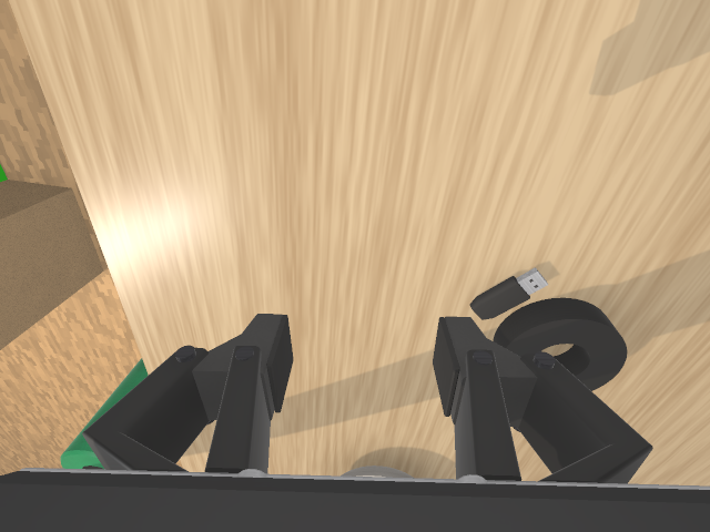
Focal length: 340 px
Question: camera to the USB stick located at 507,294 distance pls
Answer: about 19.9 cm

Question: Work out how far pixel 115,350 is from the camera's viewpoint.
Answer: about 163.4 cm

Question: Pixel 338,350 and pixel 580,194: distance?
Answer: about 17.8 cm

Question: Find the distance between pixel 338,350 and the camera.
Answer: about 25.2 cm

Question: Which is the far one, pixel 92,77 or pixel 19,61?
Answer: pixel 19,61

